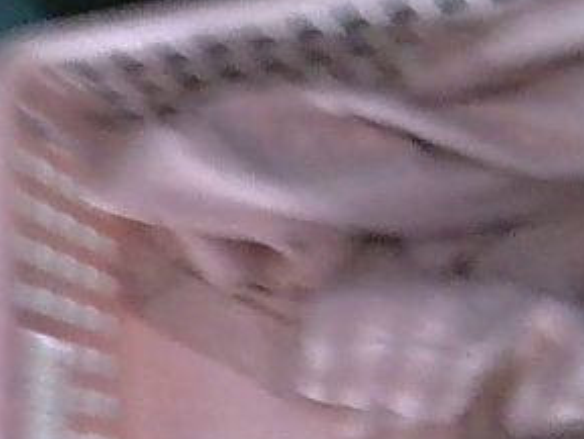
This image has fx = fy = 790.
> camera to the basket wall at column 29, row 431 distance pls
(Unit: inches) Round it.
Approximately 9 inches.
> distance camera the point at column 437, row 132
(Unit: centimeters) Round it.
Estimated at 24 centimeters.
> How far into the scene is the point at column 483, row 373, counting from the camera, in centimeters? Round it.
Roughly 22 centimeters from the viewpoint.
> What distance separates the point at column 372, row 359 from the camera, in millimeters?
I'd say 229 millimeters.
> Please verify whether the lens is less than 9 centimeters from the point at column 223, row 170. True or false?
False.
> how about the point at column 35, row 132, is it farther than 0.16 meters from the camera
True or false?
True.
